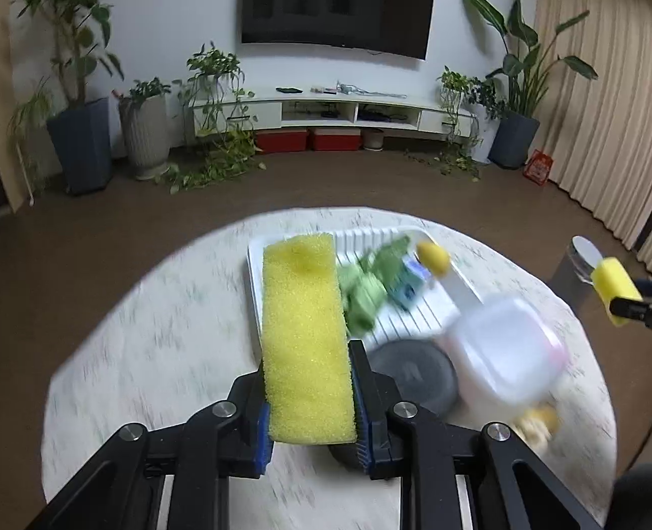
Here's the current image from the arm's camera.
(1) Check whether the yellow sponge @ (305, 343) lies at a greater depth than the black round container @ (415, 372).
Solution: No.
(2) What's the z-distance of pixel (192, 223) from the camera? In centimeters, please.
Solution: 128.0 cm.
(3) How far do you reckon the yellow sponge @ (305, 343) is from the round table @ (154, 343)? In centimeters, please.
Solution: 28.3 cm.
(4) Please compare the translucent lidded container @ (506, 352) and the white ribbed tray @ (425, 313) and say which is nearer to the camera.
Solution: The translucent lidded container.
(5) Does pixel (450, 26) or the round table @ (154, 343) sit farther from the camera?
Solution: Pixel (450, 26).
